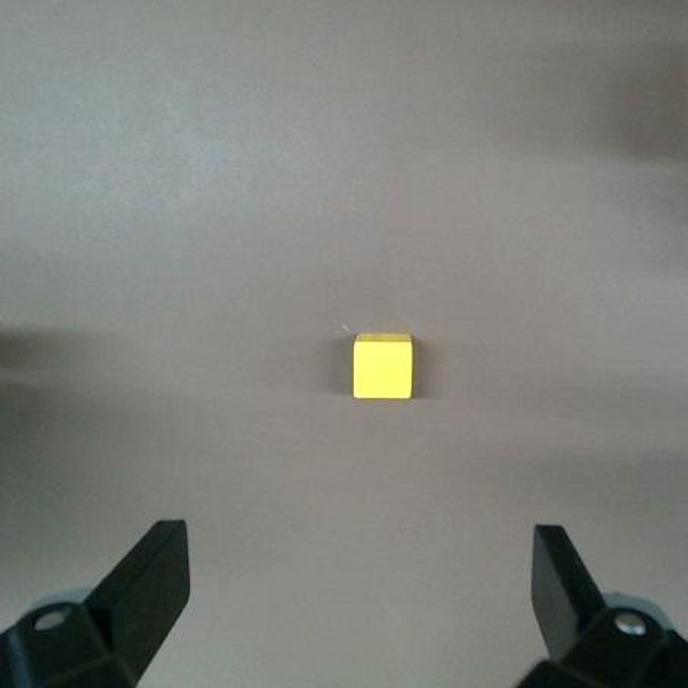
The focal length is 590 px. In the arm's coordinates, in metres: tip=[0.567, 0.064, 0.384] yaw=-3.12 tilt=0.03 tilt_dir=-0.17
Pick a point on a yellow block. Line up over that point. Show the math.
Yellow block: at (381, 354)
Going straight down, the gripper lands at: (401, 352)
Error right in the image ≈ -0.016 m
Error up in the image ≈ -0.002 m
Image right, in the arm's axes = (cos(yaw), sin(yaw)) = (cos(-3.12), sin(-3.12)) = (-1.000, -0.022)
Image up, in the arm's axes = (-sin(yaw), cos(yaw)) = (0.022, -1.000)
Move = error right · image right + error up · image up = -0.016 · (-1.000, -0.022) + (-0.002) · (0.022, -1.000) = (0.016, 0.002) m
New position = tip + move = (0.567, 0.064) + (0.016, 0.002) = (0.583, 0.066) m
Length of the move = √(0.016² + 0.002²) = 0.016 m
Lined up before moving (within 0.02 m)? 0.016 < 0.02, so yes
